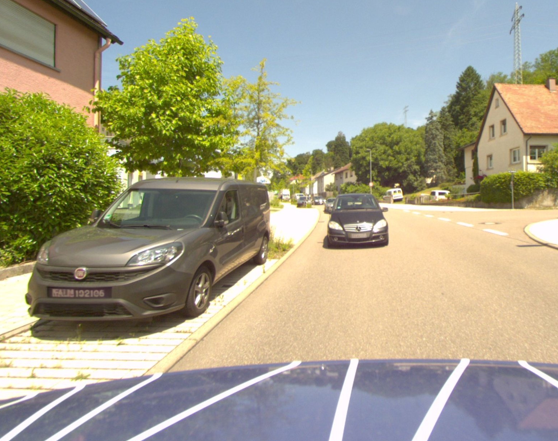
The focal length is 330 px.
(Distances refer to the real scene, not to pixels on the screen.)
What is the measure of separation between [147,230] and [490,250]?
8059mm

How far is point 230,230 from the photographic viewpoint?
5.61 metres

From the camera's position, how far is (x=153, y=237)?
4.77m

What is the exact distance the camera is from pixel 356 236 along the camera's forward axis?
950 cm

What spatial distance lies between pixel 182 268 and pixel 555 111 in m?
31.5

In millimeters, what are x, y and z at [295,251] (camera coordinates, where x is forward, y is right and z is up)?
(10078, 583, -920)

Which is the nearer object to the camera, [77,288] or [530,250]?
[77,288]

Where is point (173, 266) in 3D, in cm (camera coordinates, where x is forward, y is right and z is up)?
(415, -112, -50)

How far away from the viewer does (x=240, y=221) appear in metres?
6.02

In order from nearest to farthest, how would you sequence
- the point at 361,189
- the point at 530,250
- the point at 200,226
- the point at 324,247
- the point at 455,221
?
the point at 200,226
the point at 530,250
the point at 324,247
the point at 455,221
the point at 361,189

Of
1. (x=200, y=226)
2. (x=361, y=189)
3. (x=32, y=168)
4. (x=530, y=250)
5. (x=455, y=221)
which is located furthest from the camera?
(x=361, y=189)

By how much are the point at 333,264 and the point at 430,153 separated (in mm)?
47660

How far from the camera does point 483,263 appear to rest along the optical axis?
6750 millimetres

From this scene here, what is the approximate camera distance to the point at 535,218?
15.0 meters

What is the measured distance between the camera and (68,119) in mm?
8408

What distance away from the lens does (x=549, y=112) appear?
22.4 m

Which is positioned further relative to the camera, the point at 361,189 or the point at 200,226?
the point at 361,189

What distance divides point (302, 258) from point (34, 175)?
562 centimetres

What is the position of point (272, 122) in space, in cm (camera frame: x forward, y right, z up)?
(853, -10, 252)

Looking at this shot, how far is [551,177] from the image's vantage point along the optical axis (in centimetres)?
1950

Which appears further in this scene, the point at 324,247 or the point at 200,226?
the point at 324,247

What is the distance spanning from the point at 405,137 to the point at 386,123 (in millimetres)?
5577

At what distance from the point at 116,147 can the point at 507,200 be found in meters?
23.9
